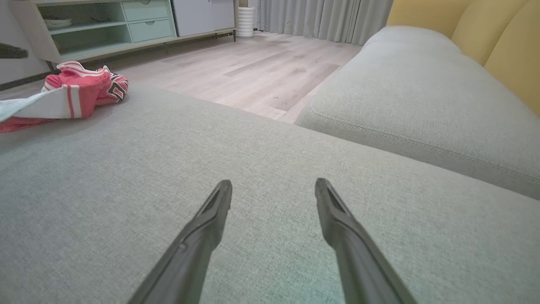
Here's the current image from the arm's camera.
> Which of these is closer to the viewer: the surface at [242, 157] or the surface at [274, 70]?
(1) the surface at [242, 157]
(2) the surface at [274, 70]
(1)
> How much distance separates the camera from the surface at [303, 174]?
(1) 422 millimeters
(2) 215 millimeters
(2)
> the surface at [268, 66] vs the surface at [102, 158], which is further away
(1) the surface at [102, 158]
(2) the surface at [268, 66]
(2)
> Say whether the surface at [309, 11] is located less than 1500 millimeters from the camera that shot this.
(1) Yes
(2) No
(2)
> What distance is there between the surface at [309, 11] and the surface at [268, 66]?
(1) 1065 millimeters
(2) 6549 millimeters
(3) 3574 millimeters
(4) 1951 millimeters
(4)
